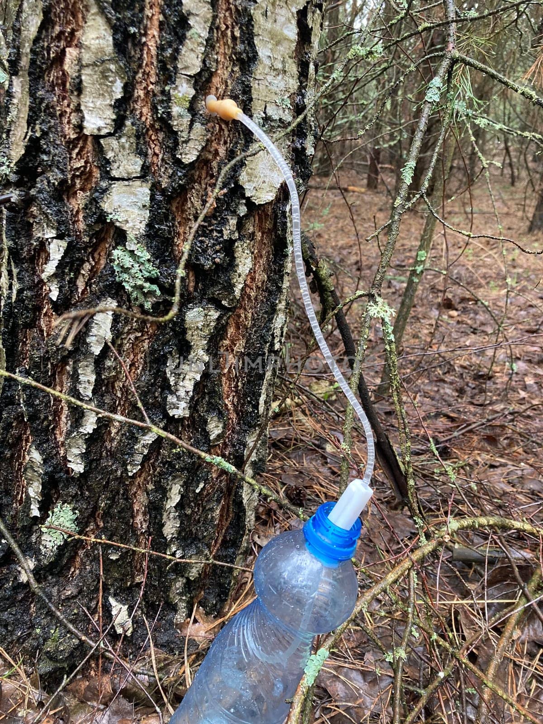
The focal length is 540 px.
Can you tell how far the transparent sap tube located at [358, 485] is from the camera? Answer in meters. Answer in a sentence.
Measured from the camera, the transparent sap tube located at [358, 485] is 0.281 meters away.
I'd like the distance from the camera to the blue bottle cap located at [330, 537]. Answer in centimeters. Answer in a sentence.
Seen from the camera, the blue bottle cap located at [330, 537] lies at a depth of 28.1 centimeters.
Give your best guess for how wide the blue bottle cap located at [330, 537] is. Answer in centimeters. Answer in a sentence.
Width-wise, the blue bottle cap located at [330, 537] comes in at 3.0 centimeters.
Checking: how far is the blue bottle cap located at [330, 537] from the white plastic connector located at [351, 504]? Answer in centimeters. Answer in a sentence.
The estimated distance from the white plastic connector located at [351, 504] to the blue bottle cap located at [330, 537] is 2.0 centimeters.
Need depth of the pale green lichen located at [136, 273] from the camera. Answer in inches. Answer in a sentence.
From the lens, the pale green lichen located at [136, 273] is about 12.7 inches away.
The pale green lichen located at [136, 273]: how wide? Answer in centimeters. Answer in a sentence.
To fit around the pale green lichen located at [136, 273], the fingers should spread 2.4 centimeters.
